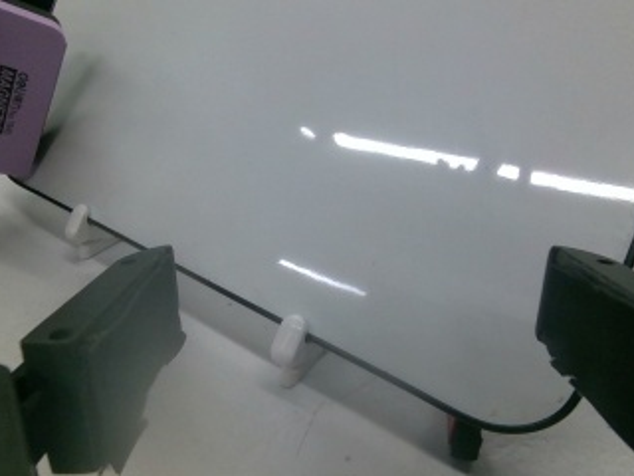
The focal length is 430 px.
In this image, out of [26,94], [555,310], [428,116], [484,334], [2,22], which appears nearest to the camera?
[555,310]

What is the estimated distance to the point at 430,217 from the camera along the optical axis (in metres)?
0.176

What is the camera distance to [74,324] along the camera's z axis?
0.213 feet

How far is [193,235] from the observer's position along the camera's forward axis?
0.745 ft

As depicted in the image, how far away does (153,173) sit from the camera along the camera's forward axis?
24.7 cm

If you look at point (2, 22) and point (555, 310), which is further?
point (2, 22)

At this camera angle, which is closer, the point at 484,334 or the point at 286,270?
the point at 484,334

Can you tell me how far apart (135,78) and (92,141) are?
1.97 inches

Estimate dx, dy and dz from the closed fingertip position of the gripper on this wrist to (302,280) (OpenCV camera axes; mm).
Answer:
(-16, 13, 83)

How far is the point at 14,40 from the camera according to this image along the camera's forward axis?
0.810 feet

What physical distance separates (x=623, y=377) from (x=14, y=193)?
1.356 ft

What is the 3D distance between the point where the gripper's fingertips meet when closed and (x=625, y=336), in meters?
0.059

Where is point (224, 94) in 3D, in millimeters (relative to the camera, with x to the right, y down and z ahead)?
(-50, -78, 233)

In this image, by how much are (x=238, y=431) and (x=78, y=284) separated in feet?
0.477

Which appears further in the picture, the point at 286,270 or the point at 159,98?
the point at 159,98

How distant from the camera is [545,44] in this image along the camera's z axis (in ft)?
0.547

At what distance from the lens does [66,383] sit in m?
0.061

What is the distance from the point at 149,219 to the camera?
24.3 cm

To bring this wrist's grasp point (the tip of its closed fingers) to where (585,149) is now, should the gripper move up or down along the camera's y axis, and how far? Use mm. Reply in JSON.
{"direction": "up", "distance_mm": 39}

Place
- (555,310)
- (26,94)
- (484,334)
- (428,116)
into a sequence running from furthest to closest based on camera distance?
(26,94) → (428,116) → (484,334) → (555,310)

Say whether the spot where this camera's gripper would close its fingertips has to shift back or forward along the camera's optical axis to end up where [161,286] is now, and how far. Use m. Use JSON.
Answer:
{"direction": "back", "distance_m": 0.027}

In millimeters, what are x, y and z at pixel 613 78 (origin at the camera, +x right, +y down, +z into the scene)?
(108, -58, 155)

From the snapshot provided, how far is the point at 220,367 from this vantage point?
0.210 m

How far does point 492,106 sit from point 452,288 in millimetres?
75

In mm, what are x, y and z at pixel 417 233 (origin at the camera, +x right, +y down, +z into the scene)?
(41, -2, 177)

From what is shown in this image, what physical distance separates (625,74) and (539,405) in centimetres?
12.3

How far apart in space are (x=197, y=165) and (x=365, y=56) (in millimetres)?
104
